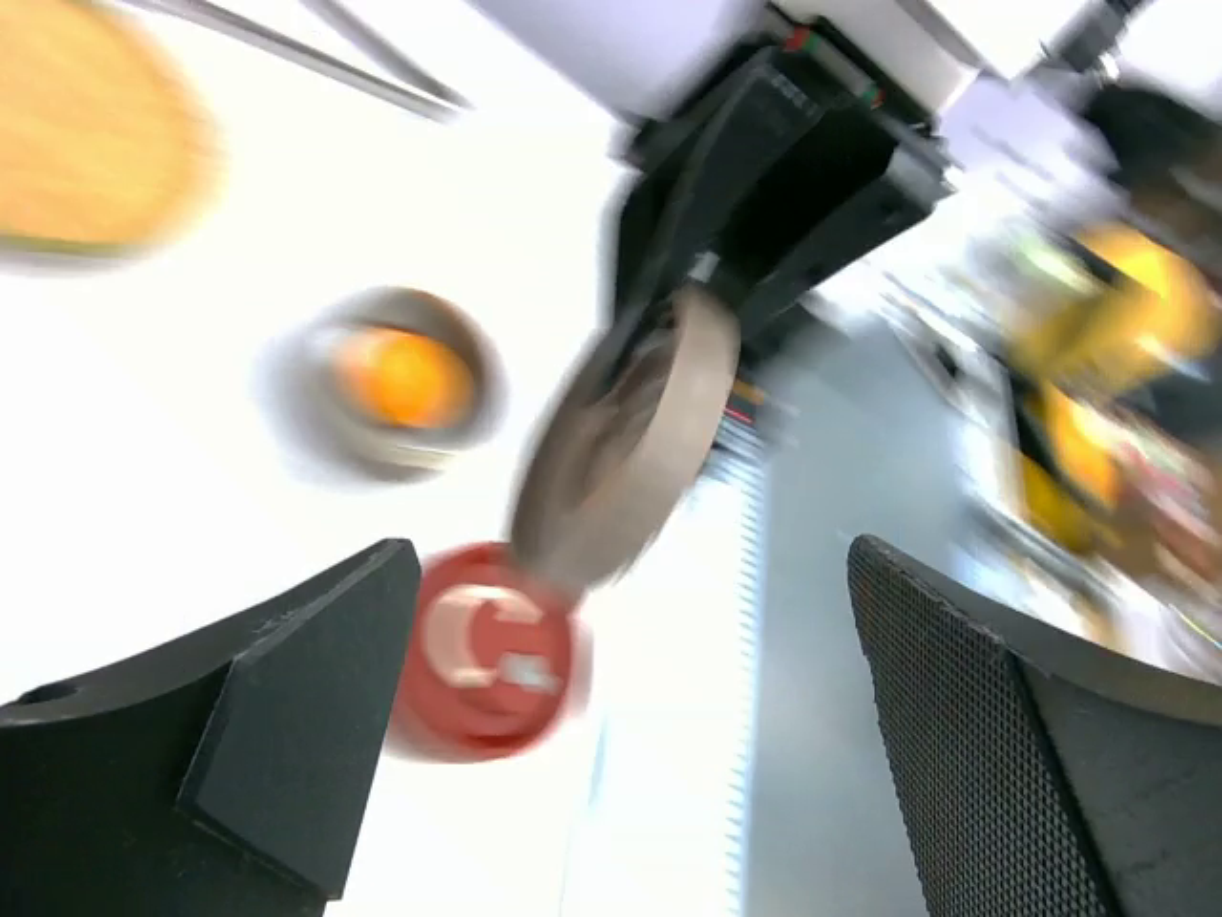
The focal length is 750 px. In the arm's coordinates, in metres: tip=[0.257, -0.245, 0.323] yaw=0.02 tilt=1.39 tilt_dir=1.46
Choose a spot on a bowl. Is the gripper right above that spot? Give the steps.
Bowl: at (394, 379)
Spot straight below the gripper: (294, 727)
Gap right in the image ≈ 0.013 m
Gap up in the image ≈ 0.196 m
Image right, in the arm's axes = (cos(yaw), sin(yaw)) = (cos(0.02), sin(0.02)) = (1.000, 0.020)
Image up, in the arm's axes = (-sin(yaw), cos(yaw)) = (-0.020, 1.000)
Move = gap right × image right + gap up × image up = 0.013 × (1.000, 0.020) + 0.196 × (-0.020, 1.000) = (0.009, 0.196) m
Target = tip + move = (0.257, -0.245) + (0.009, 0.196) = (0.266, -0.049) m
Distance to move = √(0.009² + 0.196²) = 0.196 m
Lined up (within 0.02 m)? 0.196 ≥ 0.02, so no
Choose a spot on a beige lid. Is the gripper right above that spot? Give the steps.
Beige lid: at (631, 432)
Spot straight below the gripper: (294, 727)
Gap right in the image ≈ 0.035 m
Gap up in the image ≈ 0.062 m
Image right, in the arm's axes = (cos(yaw), sin(yaw)) = (cos(0.02), sin(0.02)) = (1.000, 0.020)
Image up, in the arm's axes = (-sin(yaw), cos(yaw)) = (-0.020, 1.000)
Move = gap right × image right + gap up × image up = 0.035 × (1.000, 0.020) + 0.062 × (-0.020, 1.000) = (0.034, 0.063) m
Target = tip + move = (0.257, -0.245) + (0.034, 0.063) = (0.291, -0.182) m
Distance to move = √(0.034² + 0.063²) = 0.072 m
Lined up (within 0.02 m)? 0.072 ≥ 0.02, so no
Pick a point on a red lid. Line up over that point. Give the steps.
Red lid: at (487, 648)
Spot straight below the gripper: (294, 727)
Gap right in the image ≈ 0.079 m
Gap up in the image ≈ 0.039 m
Image right, in the arm's axes = (cos(yaw), sin(yaw)) = (cos(0.02), sin(0.02)) = (1.000, 0.020)
Image up, in the arm's axes = (-sin(yaw), cos(yaw)) = (-0.020, 1.000)
Move = gap right × image right + gap up × image up = 0.079 × (1.000, 0.020) + 0.039 × (-0.020, 1.000) = (0.078, 0.041) m
Target = tip + move = (0.257, -0.245) + (0.078, 0.041) = (0.335, -0.204) m
Distance to move = √(0.078² + 0.041²) = 0.088 m
Lined up before the move (within 0.02 m)? 0.088 ≥ 0.02, so no
